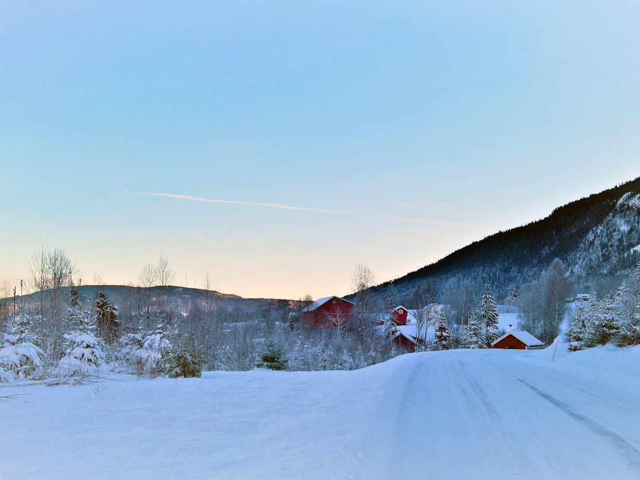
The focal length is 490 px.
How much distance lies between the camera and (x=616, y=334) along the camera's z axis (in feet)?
87.9

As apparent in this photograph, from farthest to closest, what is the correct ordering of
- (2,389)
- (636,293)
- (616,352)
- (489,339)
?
(489,339)
(636,293)
(616,352)
(2,389)

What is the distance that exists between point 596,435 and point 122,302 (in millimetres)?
42038

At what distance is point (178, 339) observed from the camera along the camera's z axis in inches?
766

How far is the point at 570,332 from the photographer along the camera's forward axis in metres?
41.3

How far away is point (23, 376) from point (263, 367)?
70.5 feet

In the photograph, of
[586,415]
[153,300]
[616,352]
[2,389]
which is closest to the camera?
[586,415]

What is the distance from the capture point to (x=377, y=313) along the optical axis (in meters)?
72.4

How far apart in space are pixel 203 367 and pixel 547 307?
2297 inches

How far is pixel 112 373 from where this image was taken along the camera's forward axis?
16.5 m

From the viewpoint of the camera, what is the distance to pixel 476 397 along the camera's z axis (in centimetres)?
1025

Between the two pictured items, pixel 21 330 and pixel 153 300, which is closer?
pixel 21 330

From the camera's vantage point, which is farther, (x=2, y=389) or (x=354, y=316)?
(x=354, y=316)

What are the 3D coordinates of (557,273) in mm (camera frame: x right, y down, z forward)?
(35237, 4925, 68510)

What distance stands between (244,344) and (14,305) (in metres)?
21.8

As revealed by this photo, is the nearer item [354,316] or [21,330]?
[21,330]

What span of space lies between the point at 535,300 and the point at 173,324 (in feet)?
203

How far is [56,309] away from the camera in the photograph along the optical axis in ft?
75.6

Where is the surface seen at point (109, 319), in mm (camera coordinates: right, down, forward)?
(-14168, 5450, 34827)

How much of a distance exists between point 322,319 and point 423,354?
3576 centimetres

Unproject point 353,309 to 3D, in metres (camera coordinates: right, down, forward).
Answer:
(4.90, 9.81, 68.79)

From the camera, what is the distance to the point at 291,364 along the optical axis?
1703 inches

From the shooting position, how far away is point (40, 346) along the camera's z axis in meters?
17.2
